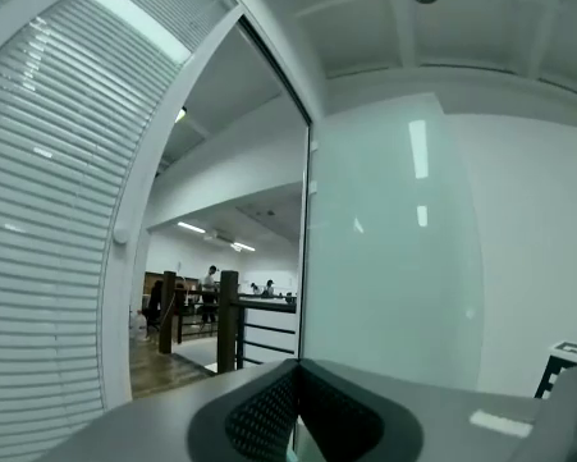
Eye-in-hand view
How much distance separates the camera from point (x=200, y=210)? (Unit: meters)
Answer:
2.82 meters
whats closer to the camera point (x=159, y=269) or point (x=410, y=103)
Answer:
point (x=410, y=103)
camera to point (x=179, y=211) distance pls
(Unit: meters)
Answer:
3.13 meters
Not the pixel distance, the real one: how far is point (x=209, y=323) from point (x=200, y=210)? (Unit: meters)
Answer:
2.32 meters
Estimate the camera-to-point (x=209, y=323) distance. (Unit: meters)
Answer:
3.51 meters
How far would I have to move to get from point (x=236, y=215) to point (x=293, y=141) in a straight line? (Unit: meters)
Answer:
2.92 meters
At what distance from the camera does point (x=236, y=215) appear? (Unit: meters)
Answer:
4.71 meters
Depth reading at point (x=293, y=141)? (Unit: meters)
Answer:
2.20 meters
